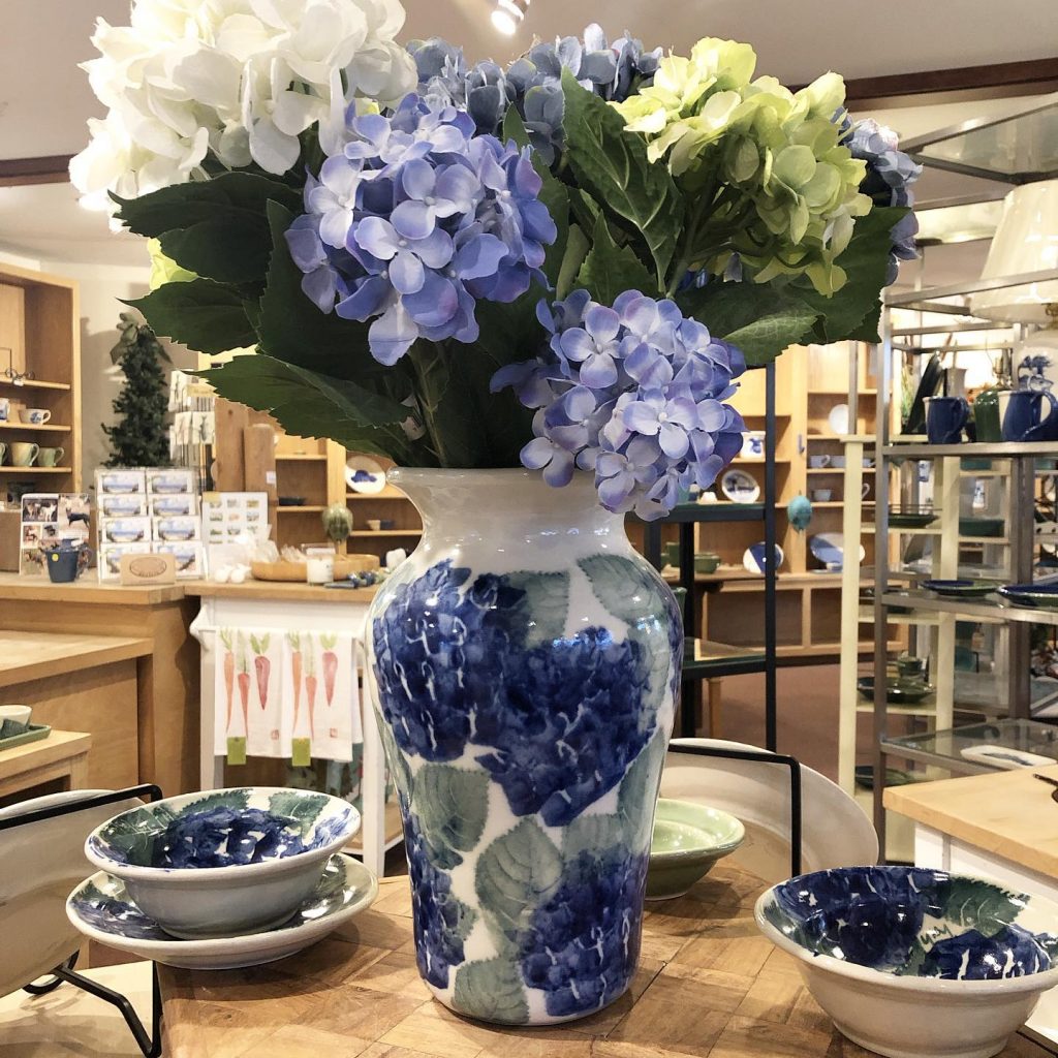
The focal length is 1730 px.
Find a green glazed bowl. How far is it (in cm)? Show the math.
Pixel: (688, 845)
Edge pixels: (647, 898), (718, 809)
Apparent span = sqrt((718 - 647)^2 + (898 - 809)^2) = 114 px
Real span: about 8.0 cm
Depth = focal length * real span / apparent span = 1730 * 8.0 / 114 = 121.4 cm
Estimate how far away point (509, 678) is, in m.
0.964
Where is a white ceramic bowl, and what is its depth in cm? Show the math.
Pixel: (208, 863)
Edge pixels: (97, 867), (358, 829)
Apparent span = sqrt((358 - 97)^2 + (867 - 829)^2) = 264 px
Real span: about 17.1 cm
Depth = focal length * real span / apparent span = 1730 * 17.1 / 264 = 112.1 cm
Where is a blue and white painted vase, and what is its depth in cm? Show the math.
Pixel: (524, 737)
Edge pixels: (516, 470), (536, 1024)
Apparent span = sqrt((536 - 516)^2 + (1024 - 470)^2) = 554 px
Real span: about 31.9 cm
Depth = focal length * real span / apparent span = 1730 * 31.9 / 554 = 99.6 cm
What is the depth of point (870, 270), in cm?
103.5
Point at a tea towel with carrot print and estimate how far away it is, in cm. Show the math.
Pixel: (320, 696)
Edge pixels: (316, 631), (324, 758)
Apparent span = sqrt((324 - 316)^2 + (758 - 631)^2) = 127 px
Real span: about 23.7 cm
Depth = focal length * real span / apparent span = 1730 * 23.7 / 127 = 322.8 cm
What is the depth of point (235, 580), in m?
3.412
